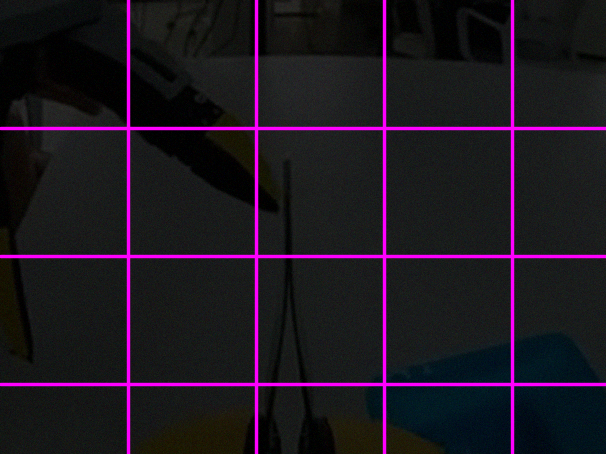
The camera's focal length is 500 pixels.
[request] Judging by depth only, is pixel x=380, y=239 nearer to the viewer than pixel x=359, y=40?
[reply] Yes.
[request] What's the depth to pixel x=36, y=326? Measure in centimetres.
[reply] 28.4 cm.
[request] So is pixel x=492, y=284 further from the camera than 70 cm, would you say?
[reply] No.
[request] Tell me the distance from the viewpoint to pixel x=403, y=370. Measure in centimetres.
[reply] 22.2 cm.
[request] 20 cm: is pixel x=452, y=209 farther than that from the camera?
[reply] Yes.
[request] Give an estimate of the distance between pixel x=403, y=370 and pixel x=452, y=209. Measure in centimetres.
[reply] 23.4 cm.
